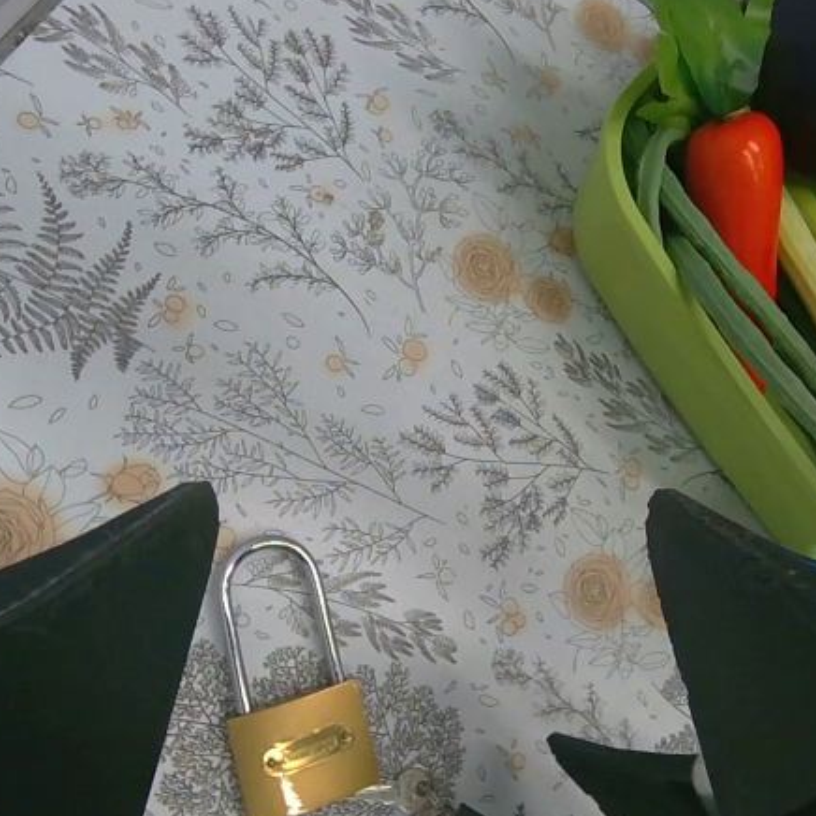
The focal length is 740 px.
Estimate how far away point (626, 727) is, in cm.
37.3
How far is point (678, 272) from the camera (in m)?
0.340
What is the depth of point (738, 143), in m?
0.343
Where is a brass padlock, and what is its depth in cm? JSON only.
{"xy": [304, 751], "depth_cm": 30.2}
